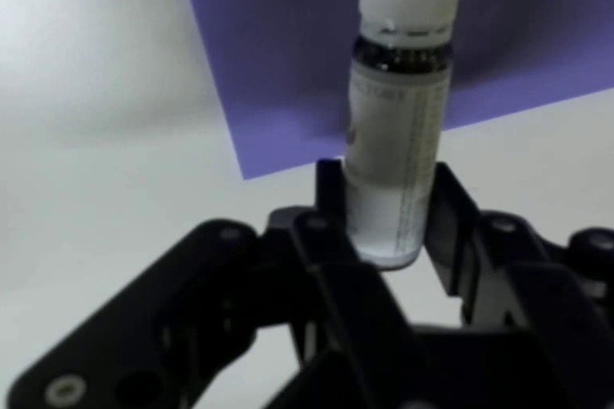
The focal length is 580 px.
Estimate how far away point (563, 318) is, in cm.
9.0
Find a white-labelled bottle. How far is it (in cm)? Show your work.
Location: (402, 107)
Opposite edges: (349, 111), (442, 122)
Span in the image = sqrt((442 - 349)^2 + (122 - 111)^2) = 94 px
Actual span: about 2.4 cm
Depth = focal length * actual span / span in the image = 580 * 2.4 / 94 = 14.8 cm
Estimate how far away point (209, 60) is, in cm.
18.9
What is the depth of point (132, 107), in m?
0.194
